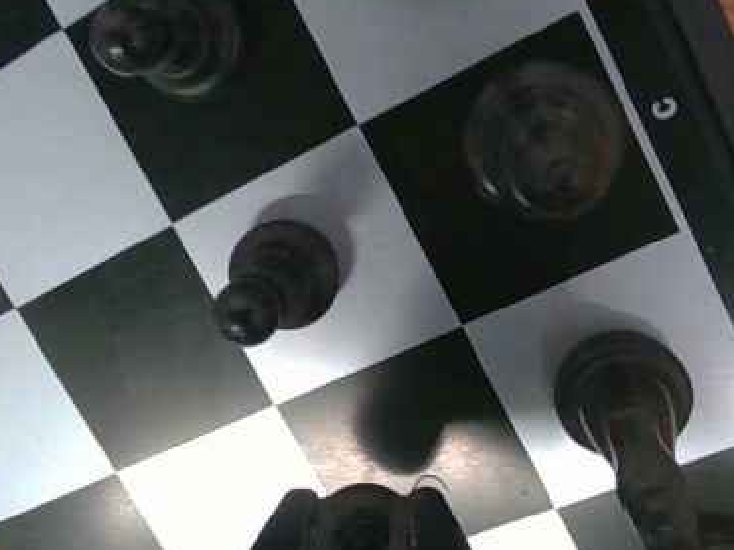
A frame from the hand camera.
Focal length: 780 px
Compute the depth of point [314, 349] in camera coordinates. Answer in cm. 12 cm.
Which one is farther, camera-wise: point [255, 483] or the small black pawn near [360, 539]? Point [255, 483].
Which is nearer to us in this shot, point [581, 97] or point [263, 211]? Point [581, 97].
At what distance from the camera does point [673, 369] appear (cm)? 10 cm.
How far away from the viewer does point [638, 318] sit (cm)? 11 cm.
What's the as-the-crow-flies distance from point [314, 349] to the small black pawn near [360, 539] (cm)? 3 cm.
Range to point [72, 178] (cm)? 11 cm.
